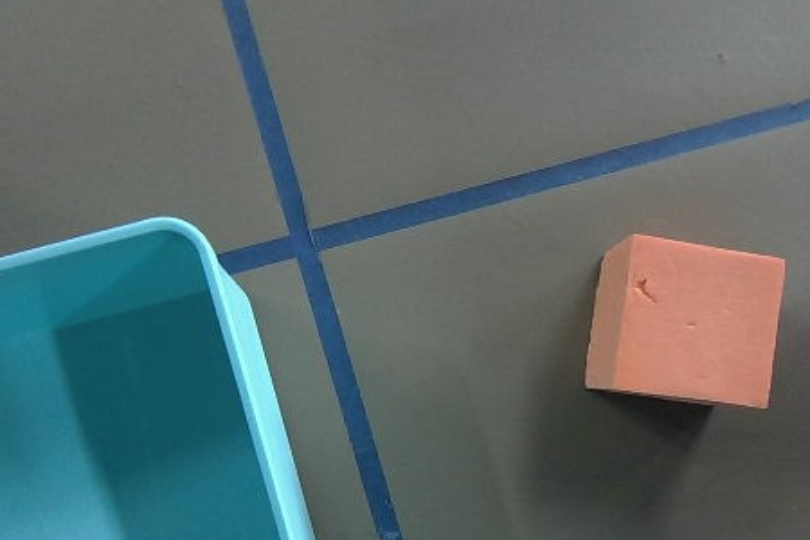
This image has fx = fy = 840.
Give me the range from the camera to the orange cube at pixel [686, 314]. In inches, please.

12.8 inches

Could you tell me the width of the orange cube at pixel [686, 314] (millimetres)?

77 millimetres

